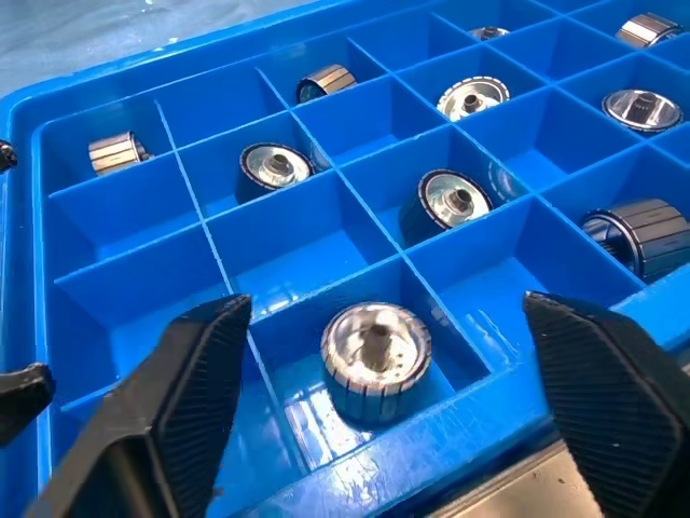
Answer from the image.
<question>Going by depth from the camera, is the spot at pixel (x=110, y=352) the nearer one relative to the spot at pixel (x=341, y=367)? True or false?</question>
<answer>false</answer>
<question>Going by depth from the camera, is the spot at pixel (x=667, y=371) the nearer one relative to the shiny roller at (x=376, y=345)? True or false?</question>
<answer>true</answer>
<question>Going by depth from the camera, is the spot at pixel (x=525, y=271) the nearer one relative to the spot at pixel (x=595, y=331)? True or false?</question>
<answer>false</answer>
